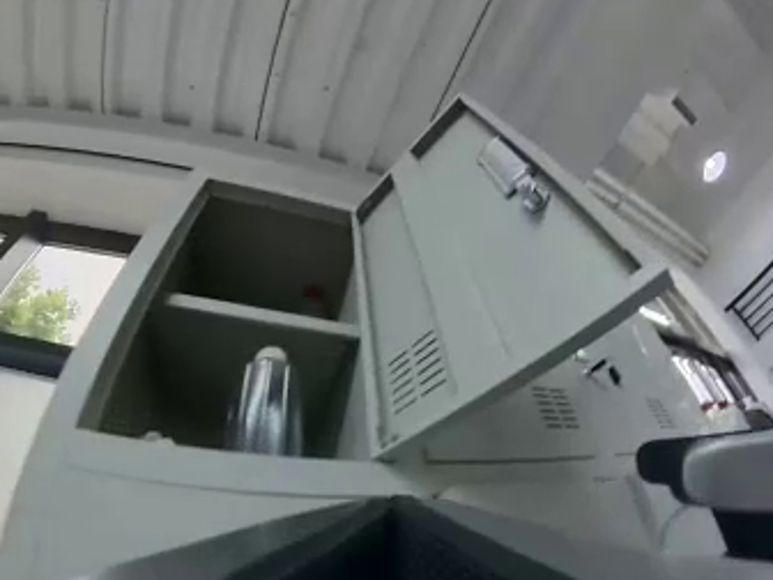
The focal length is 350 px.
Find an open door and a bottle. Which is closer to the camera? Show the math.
Open door: pixel (488, 286), depth ≈ 27.7 cm
Bottle: pixel (265, 401), depth ≈ 35.6 cm
Comparison: 27.7 < 35.6
Closer: open door
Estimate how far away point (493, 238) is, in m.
0.30
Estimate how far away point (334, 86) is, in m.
1.26
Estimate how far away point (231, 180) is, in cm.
49.7
